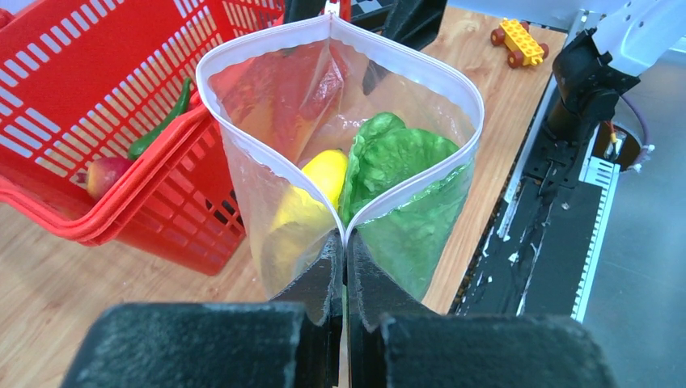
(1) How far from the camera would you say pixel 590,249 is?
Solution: 43.8 cm.
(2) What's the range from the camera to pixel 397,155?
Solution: 19.4 cm.
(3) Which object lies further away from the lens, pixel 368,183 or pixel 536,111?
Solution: Pixel 536,111.
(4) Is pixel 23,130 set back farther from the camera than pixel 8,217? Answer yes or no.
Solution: No.
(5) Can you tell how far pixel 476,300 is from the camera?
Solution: 42.4 cm.
